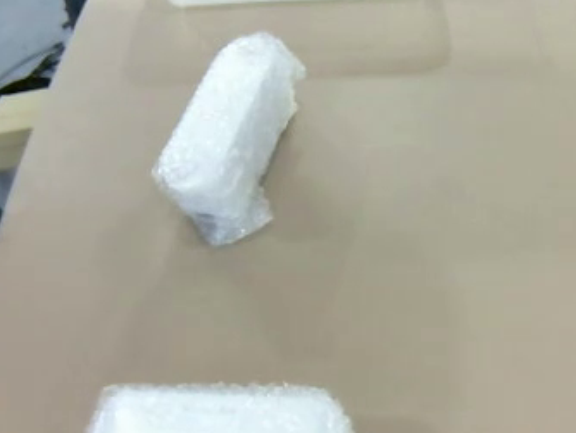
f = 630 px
[request] Which is nearest the camera out of the spot at pixel [413, 121] and the spot at pixel [549, 370]?
[reply] the spot at pixel [549, 370]
[request] From the camera, how far is the spot at pixel [133, 95], in mm?
[reply] 616 millimeters
[request] distance camera the spot at pixel [266, 252]
[mm]
[reply] 488 millimeters
[request] Does the camera see the spot at pixel [456, 181] at a greater distance than the spot at pixel [76, 370]? (Y/N)
[reply] Y
[request] Straight-line distance, the spot at pixel [413, 121] to the spot at pixel [266, 252], in mm?
[reply] 186 millimeters
[request] Looking at this photo, what's the depth of the spot at pixel [335, 163], in mm?
[reply] 536 millimeters
